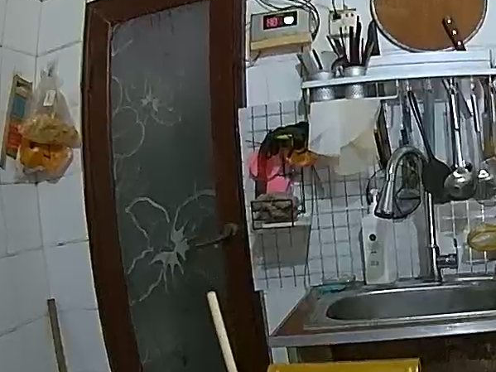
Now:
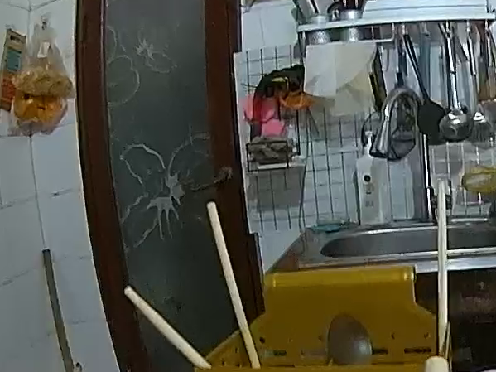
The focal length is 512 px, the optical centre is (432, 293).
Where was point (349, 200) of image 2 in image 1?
[355, 258]
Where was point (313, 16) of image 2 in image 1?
[317, 72]
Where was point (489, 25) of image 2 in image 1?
[493, 80]
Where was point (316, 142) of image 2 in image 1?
[321, 199]
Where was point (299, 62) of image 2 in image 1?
[303, 119]
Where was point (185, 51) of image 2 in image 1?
[190, 105]
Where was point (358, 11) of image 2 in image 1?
[362, 67]
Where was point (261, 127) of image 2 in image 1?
[266, 184]
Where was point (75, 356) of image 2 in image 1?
out of view
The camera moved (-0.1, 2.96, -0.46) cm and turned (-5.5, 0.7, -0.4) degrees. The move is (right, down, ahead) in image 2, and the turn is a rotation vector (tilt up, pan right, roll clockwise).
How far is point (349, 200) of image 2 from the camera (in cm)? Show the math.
Match in image 1: (355, 258)
Lens distortion: small
With the camera's turn undone = (355, 258) rotated by (5.5, -0.7, 0.4) degrees = (348, 207)
Disparity in y = 207 − 200 = 7 px, too small to triangulate
Depth by eye ≈ 155.8 cm
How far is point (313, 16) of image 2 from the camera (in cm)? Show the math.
Match in image 1: (317, 72)
Lens distortion: too large to triangulate
Depth by eye ≈ 134.4 cm
